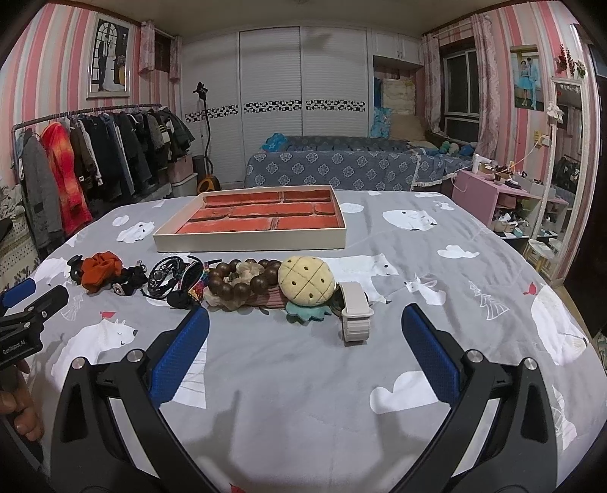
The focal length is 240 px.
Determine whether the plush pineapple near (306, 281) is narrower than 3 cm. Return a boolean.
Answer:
False
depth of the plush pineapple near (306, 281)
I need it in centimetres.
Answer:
I'd say 23.4 cm.
